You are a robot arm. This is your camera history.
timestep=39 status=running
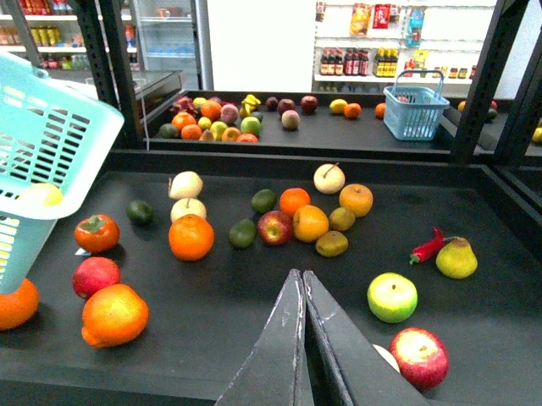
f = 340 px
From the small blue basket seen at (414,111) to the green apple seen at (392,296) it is 104.6 centimetres.
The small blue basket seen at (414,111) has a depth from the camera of 137.6 centimetres.
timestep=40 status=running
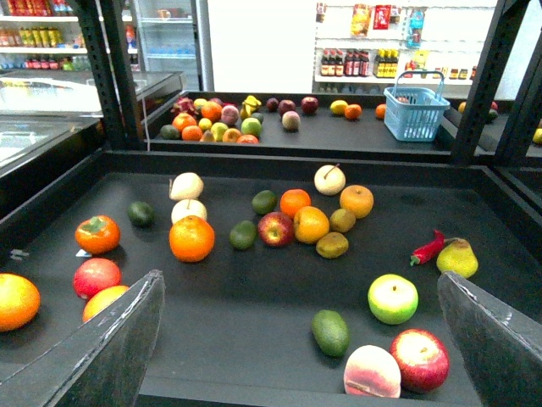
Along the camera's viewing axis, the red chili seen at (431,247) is 74.1 centimetres out.
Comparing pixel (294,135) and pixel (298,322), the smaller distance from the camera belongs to pixel (298,322).
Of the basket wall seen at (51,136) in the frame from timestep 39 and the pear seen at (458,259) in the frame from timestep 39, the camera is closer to the basket wall.
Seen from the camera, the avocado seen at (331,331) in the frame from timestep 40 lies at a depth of 52.7 centimetres.
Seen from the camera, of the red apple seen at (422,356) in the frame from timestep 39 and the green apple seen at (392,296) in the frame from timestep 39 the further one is the green apple.
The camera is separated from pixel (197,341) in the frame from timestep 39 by 55.5 centimetres.
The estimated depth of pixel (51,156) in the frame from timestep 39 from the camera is 55.4 centimetres.
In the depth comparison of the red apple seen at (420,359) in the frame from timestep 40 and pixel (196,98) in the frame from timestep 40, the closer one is the red apple seen at (420,359) in the frame from timestep 40.
